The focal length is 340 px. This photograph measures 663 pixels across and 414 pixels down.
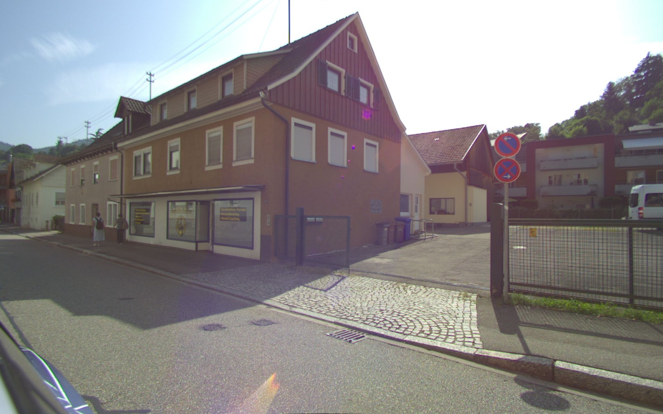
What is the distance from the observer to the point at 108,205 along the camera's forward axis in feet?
68.1

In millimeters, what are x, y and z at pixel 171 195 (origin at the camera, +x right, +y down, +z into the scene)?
(-6174, -411, 13704)

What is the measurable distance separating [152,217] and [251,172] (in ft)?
25.2

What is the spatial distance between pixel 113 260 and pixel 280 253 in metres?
6.51

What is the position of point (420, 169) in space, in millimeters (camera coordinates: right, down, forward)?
(5413, -2039, 19732)

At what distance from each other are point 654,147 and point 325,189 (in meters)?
42.1

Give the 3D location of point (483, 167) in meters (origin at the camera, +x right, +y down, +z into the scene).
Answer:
(13.29, -3.17, 29.12)

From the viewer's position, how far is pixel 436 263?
10226 mm

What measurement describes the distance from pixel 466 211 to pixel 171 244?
20.2 metres

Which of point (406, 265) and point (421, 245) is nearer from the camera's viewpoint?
point (406, 265)

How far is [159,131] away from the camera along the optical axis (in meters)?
15.5

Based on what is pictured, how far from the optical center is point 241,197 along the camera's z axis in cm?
1203

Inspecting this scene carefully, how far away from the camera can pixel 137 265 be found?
1129 centimetres

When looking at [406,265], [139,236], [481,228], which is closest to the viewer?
[406,265]

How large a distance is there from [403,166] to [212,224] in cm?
1013

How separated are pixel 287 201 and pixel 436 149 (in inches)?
755

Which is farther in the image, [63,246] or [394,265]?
[63,246]

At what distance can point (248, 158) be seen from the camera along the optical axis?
11.9 metres

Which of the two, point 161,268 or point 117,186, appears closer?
point 161,268

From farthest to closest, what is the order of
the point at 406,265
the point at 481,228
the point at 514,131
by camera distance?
the point at 481,228 → the point at 406,265 → the point at 514,131

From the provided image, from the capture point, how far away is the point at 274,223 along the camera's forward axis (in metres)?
11.0

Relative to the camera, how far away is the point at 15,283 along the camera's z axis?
25.5 feet

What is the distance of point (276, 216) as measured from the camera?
36.5 feet
